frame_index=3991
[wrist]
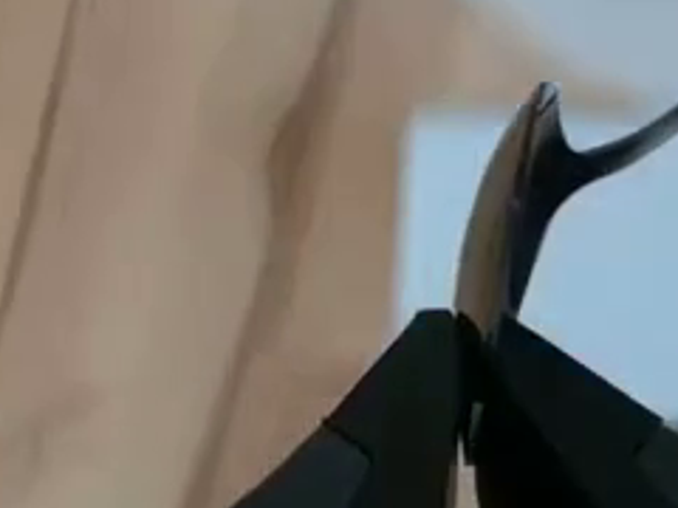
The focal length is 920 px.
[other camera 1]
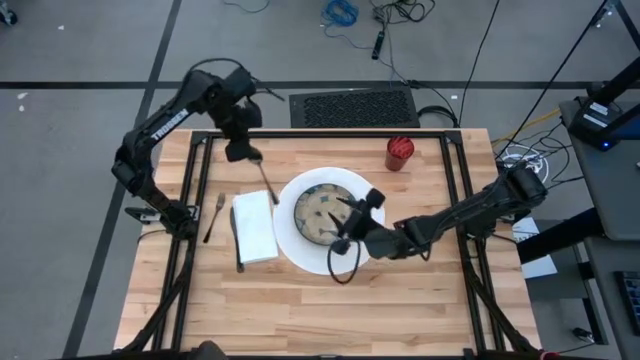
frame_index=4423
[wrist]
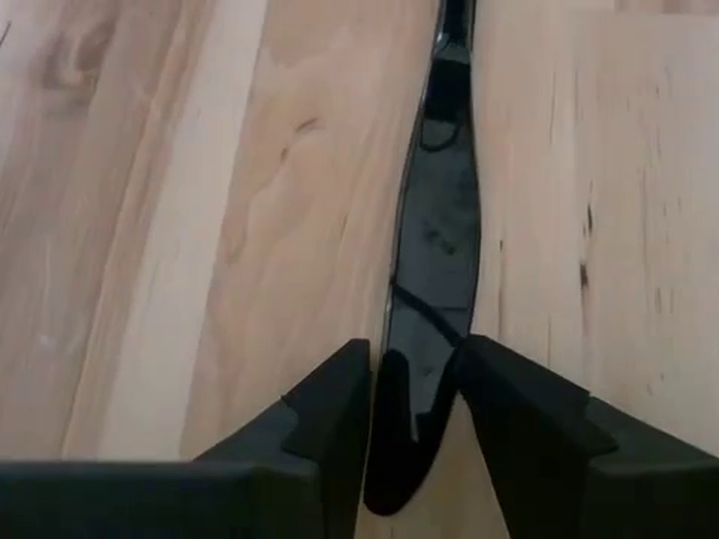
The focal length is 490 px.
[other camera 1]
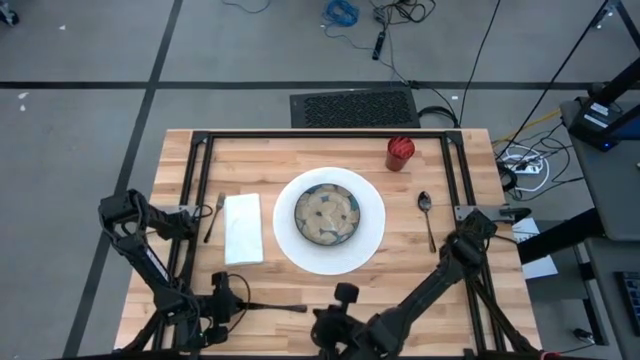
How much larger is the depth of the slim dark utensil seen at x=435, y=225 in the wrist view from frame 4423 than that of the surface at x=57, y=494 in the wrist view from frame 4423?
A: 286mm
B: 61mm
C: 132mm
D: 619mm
B
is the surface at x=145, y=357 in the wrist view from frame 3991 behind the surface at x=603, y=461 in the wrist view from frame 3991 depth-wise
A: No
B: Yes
B
